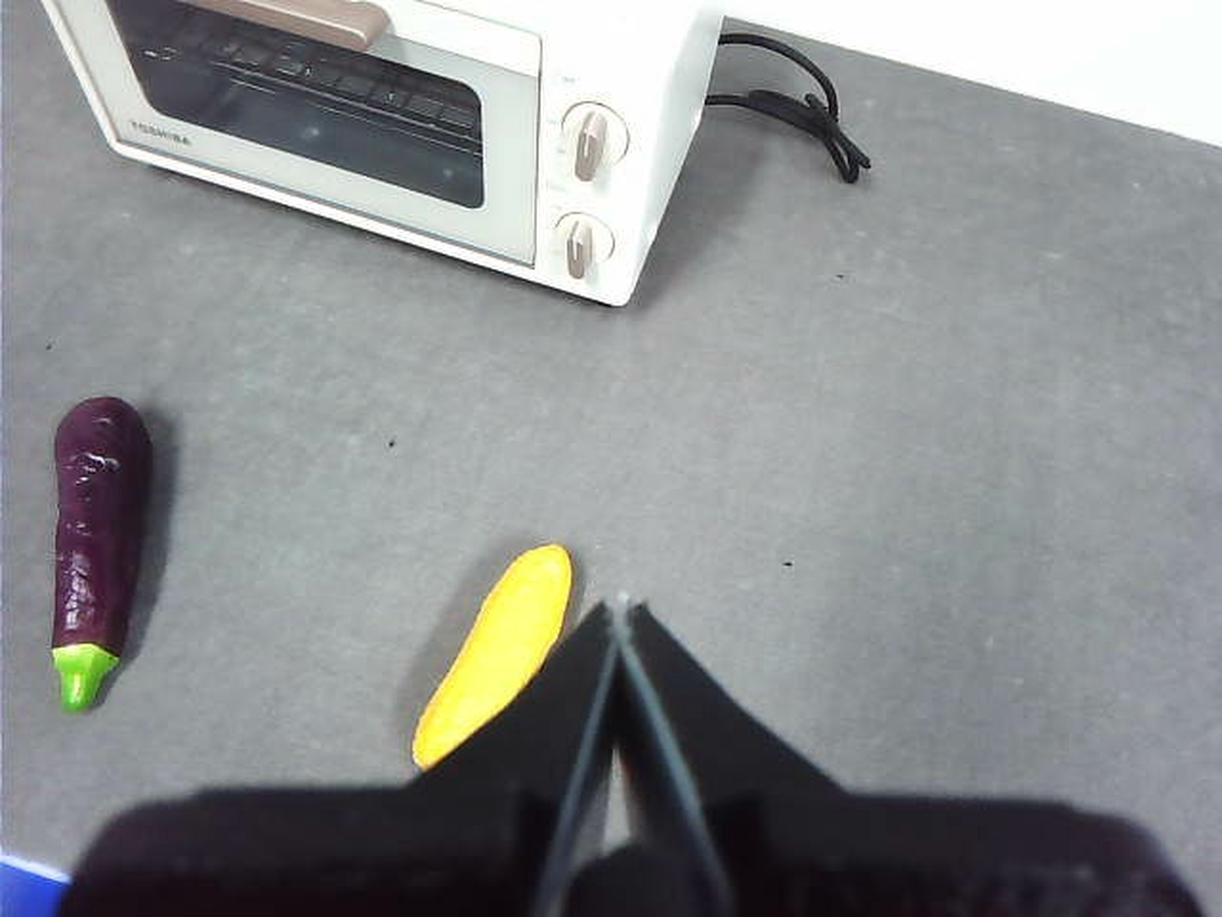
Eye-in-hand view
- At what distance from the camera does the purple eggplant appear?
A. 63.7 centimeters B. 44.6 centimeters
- B.
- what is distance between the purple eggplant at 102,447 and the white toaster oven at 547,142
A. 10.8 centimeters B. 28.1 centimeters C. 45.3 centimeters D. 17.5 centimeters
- B.
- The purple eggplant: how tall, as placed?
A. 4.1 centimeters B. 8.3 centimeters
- A.
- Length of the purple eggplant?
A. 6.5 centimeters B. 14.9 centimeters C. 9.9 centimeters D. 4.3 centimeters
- B.
